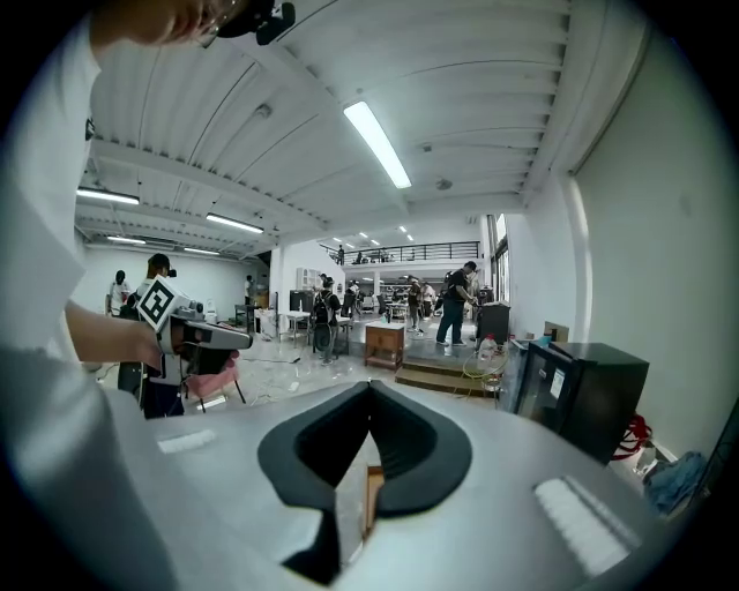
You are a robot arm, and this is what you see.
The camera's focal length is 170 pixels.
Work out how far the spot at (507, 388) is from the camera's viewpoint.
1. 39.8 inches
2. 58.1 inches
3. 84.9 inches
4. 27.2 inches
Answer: 2.
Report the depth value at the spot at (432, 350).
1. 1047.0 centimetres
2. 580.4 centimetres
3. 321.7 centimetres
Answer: 3.
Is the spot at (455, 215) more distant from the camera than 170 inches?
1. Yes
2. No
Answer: 2.
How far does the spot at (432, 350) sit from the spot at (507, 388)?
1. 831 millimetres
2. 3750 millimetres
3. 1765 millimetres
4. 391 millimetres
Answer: 3.
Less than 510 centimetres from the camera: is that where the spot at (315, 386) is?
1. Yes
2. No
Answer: 1.
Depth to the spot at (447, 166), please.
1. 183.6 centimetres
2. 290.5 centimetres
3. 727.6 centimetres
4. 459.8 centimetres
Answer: 1.
